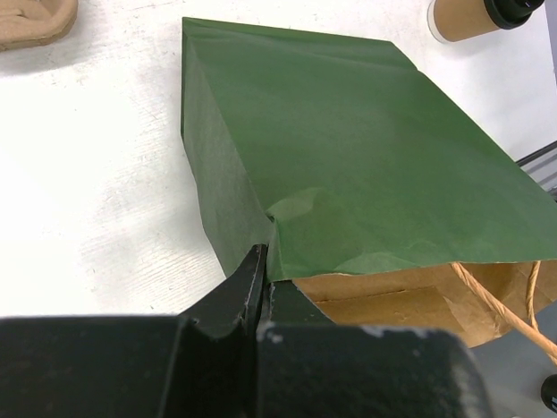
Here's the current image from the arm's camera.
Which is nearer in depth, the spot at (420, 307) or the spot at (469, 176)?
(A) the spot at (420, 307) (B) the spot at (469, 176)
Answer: B
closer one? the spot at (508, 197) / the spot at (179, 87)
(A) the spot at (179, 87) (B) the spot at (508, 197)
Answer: B
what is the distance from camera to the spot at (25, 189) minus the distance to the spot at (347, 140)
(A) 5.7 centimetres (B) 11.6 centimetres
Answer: B
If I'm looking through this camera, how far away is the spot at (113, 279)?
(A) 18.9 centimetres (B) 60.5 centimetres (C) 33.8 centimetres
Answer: C
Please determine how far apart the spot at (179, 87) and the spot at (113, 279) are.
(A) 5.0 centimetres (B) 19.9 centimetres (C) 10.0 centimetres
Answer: B
